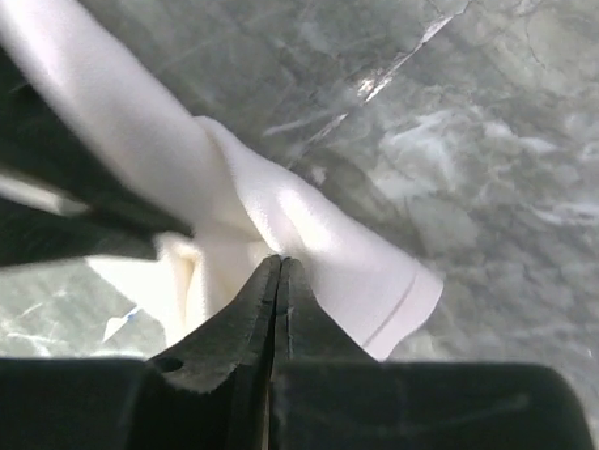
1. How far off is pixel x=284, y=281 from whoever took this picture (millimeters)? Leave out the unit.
123
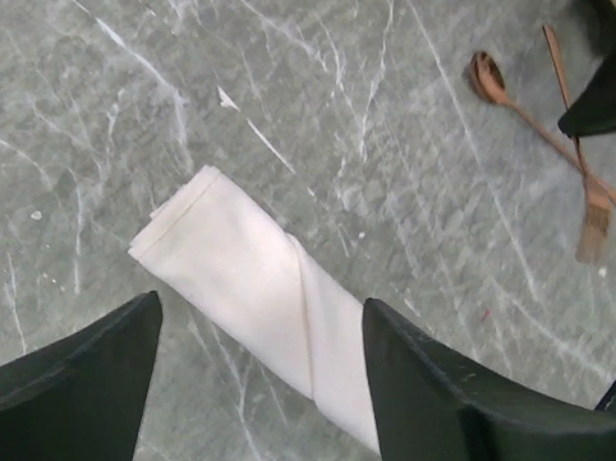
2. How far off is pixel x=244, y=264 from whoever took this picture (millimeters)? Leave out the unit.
375
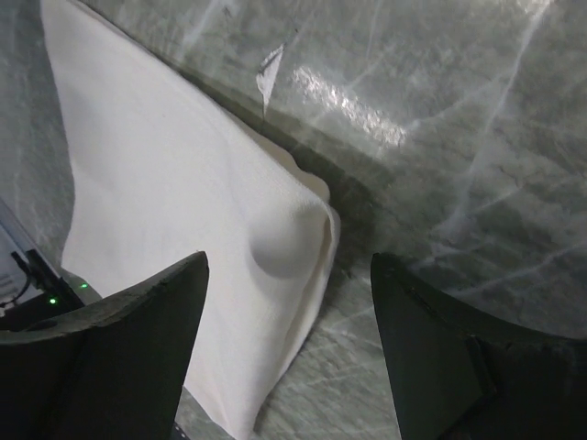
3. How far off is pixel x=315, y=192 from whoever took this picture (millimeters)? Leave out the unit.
130
